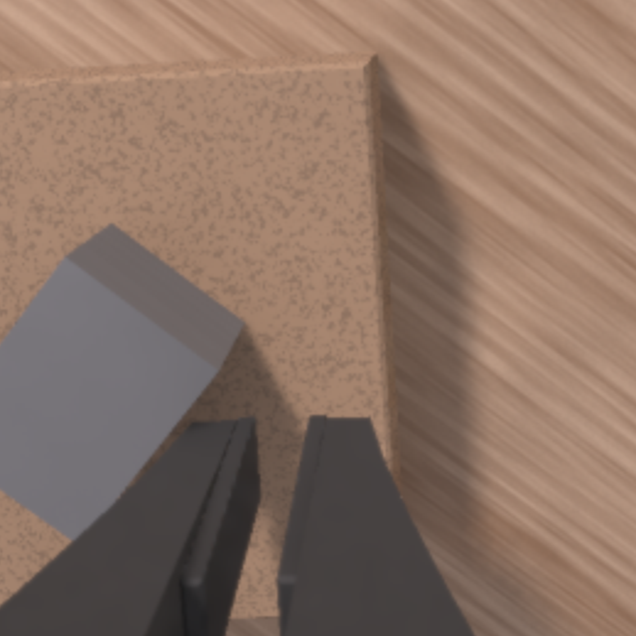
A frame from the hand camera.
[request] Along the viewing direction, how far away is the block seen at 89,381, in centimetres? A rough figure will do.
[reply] 13 cm, roughly.
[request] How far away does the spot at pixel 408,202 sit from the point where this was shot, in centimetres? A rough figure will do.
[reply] Roughly 17 cm from the viewpoint.
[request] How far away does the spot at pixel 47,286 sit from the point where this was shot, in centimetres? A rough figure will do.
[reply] Around 13 cm.
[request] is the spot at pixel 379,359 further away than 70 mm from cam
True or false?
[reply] True
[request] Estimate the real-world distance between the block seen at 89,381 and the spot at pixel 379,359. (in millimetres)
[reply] It's about 42 mm.
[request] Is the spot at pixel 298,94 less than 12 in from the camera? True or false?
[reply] True
